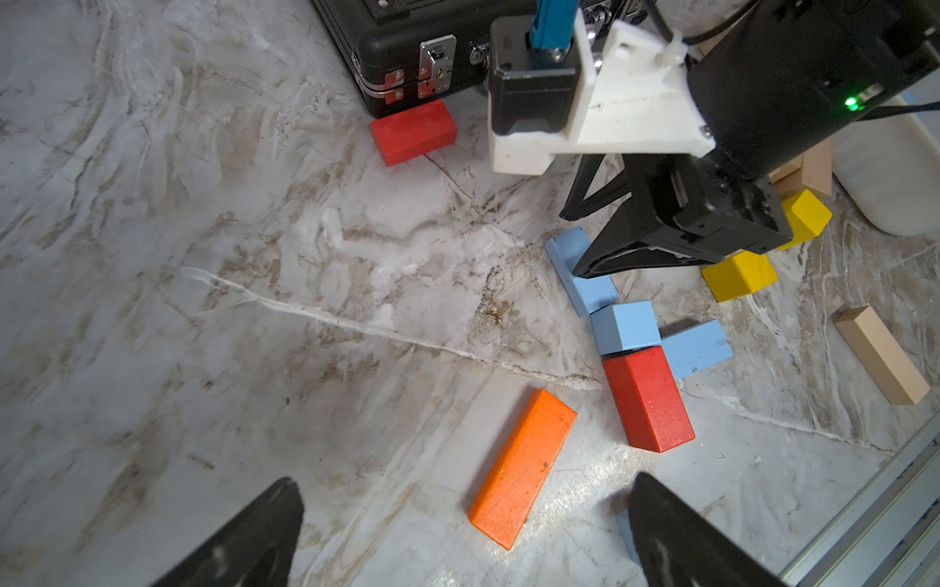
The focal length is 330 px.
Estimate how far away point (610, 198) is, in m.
0.23
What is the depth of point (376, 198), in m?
0.25
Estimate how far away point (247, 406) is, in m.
0.20
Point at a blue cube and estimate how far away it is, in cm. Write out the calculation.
Pixel: (624, 323)
Edges: (621, 304), (630, 349)
Apparent size = √((630 − 621)² + (349 − 304)²) = 46 px
Physical size ≈ 2.9 cm
Distance from the camera = focal length × physical size / apparent size = 330 × 2.9 / 46 = 20.8 cm
